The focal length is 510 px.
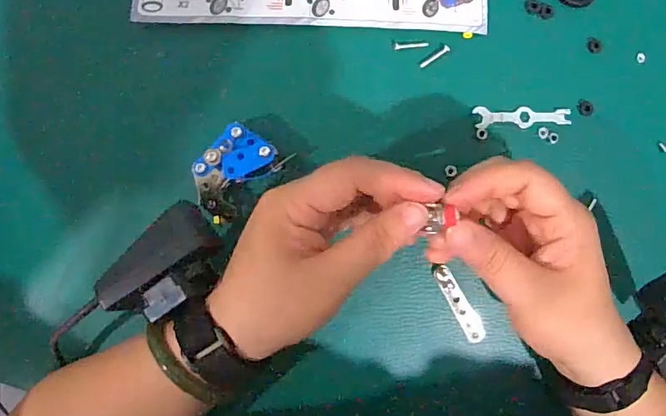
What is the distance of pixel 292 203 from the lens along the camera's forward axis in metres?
0.229

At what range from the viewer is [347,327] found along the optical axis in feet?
1.083

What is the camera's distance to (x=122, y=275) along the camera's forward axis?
248mm

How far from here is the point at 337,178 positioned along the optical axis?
0.229 metres

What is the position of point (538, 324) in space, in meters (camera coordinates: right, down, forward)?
(0.099, 0.061, 0.233)

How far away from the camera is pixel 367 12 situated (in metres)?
0.299

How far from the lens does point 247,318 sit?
0.236 metres

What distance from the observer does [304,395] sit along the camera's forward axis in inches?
13.97

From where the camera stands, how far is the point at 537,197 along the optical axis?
232 mm

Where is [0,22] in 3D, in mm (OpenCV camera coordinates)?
(-242, -119, 293)

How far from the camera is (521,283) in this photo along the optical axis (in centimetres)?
22.8

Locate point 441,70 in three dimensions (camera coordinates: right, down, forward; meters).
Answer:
(0.068, -0.084, 0.305)

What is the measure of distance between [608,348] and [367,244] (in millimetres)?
144
